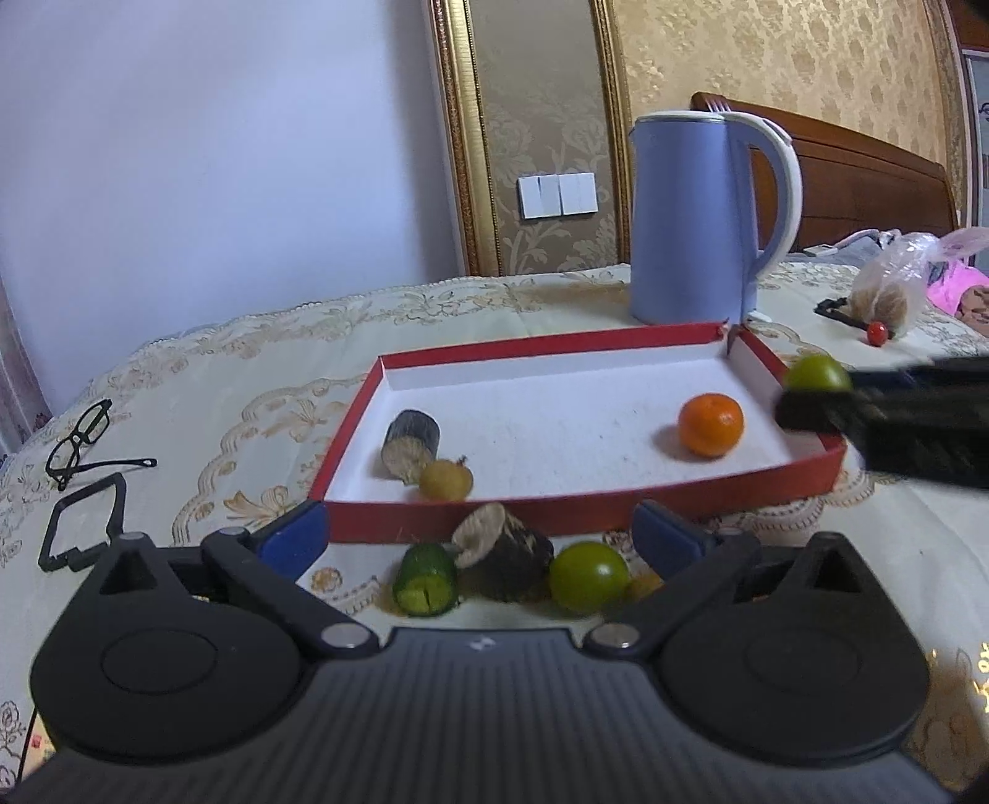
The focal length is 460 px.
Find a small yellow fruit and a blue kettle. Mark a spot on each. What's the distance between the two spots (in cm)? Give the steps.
Small yellow fruit: at (445, 478), depth: about 25.4 cm
Blue kettle: at (698, 216), depth: about 39.4 cm
Offset across the image: about 32.2 cm
Depth offset = 39.4 - 25.4 = 14.0 cm
Distance = sqrt(offset across the image^2 + depth offset^2) = sqrt(32.2^2 + 14.0^2) = 35.1 cm
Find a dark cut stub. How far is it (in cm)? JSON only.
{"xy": [411, 444], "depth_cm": 28.1}
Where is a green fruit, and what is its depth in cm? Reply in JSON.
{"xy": [589, 576], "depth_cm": 18.1}
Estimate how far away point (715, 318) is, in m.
0.433
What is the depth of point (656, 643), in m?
0.058
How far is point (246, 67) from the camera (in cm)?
71.3
